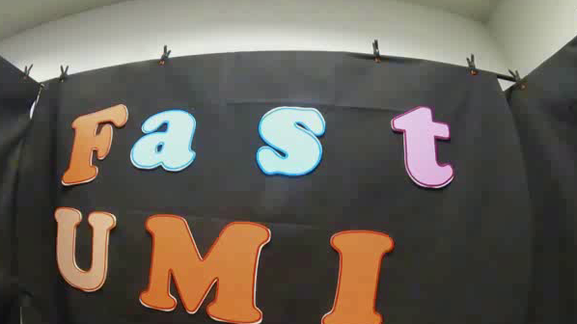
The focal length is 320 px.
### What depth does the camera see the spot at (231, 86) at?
~96.0cm.

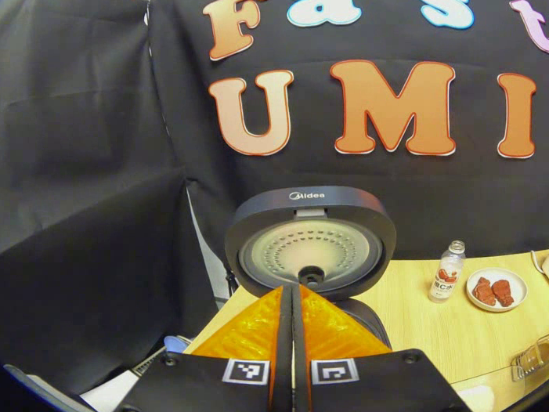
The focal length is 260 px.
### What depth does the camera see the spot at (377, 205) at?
~26.0cm.

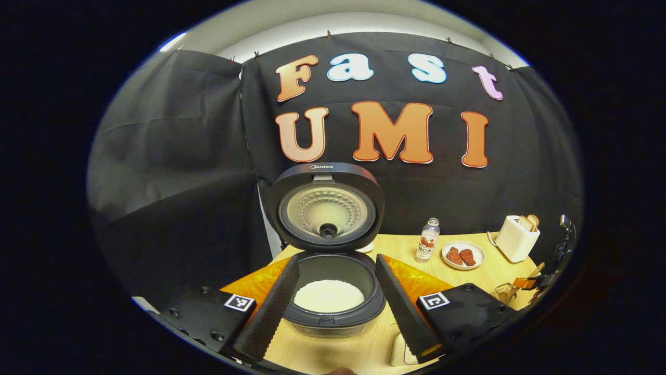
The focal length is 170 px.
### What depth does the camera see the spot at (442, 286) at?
~7.4cm.

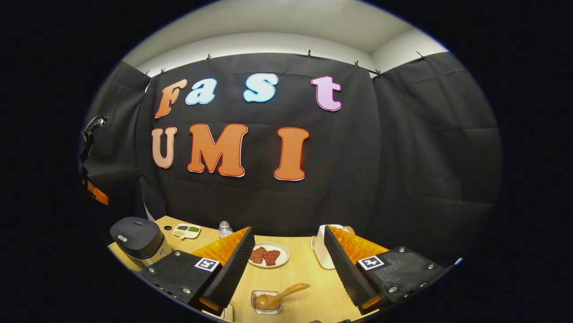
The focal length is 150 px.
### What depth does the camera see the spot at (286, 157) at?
~72.2cm.

